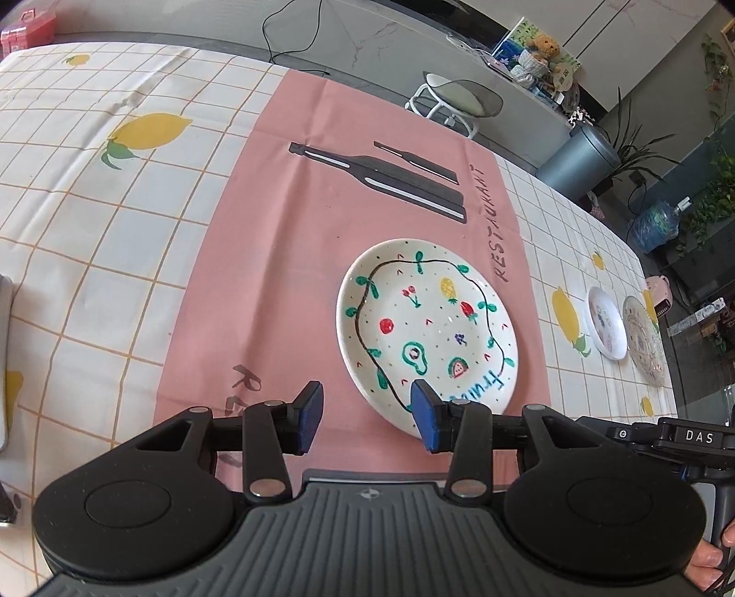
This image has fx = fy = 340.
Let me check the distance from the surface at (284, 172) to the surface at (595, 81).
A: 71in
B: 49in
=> A: 71in
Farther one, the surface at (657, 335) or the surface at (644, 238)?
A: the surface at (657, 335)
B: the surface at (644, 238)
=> B: the surface at (644, 238)
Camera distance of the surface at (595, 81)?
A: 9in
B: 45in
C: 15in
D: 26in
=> B: 45in
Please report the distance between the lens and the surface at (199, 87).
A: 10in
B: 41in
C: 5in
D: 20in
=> A: 10in
